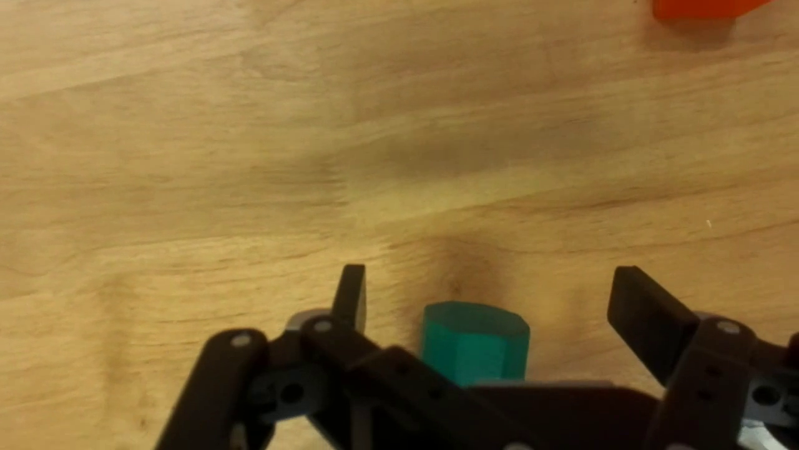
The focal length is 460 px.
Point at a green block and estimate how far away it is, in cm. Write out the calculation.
Pixel: (480, 350)
Edges: (420, 339), (528, 350)
Apparent span = √((528 - 420)² + (350 - 339)²) = 109 px
Actual span ≈ 3.7 cm
Distance = focal length × actual span / apparent span = 460 × 3.7 / 109 = 15.6 cm
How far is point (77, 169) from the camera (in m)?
0.182
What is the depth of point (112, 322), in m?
0.188
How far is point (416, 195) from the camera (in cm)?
18.3
